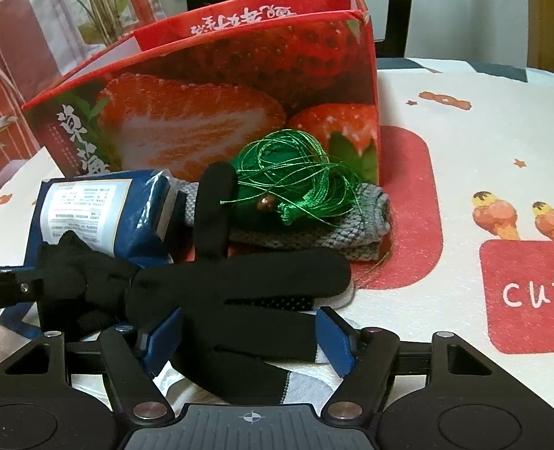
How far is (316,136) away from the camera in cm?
21.0

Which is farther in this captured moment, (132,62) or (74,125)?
(74,125)

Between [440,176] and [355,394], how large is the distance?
20.9cm

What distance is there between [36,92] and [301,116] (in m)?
0.572

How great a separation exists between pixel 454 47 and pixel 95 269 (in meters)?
1.232

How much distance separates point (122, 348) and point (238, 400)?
0.081m

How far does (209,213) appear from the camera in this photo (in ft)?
0.584

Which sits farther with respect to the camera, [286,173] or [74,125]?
[74,125]

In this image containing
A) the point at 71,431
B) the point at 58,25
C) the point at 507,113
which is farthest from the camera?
the point at 58,25

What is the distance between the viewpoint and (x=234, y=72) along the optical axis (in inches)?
7.35

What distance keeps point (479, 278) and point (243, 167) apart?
150 millimetres

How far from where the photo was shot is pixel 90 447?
0.042 meters

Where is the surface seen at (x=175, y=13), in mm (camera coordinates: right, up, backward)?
(-317, 698, -887)

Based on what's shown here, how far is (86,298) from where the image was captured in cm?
17.0

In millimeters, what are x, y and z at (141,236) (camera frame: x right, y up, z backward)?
(-83, -6, -190)

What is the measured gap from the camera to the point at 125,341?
0.089m

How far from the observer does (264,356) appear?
15.5 centimetres

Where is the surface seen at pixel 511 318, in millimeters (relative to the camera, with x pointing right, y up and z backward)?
(129, -49, -141)

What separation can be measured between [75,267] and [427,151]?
27.7 centimetres

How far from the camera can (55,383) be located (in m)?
0.058

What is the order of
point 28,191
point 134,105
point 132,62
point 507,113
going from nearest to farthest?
point 132,62 → point 134,105 → point 507,113 → point 28,191

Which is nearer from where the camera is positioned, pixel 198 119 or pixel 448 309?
pixel 448 309

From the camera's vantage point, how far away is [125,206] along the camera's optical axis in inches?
7.69
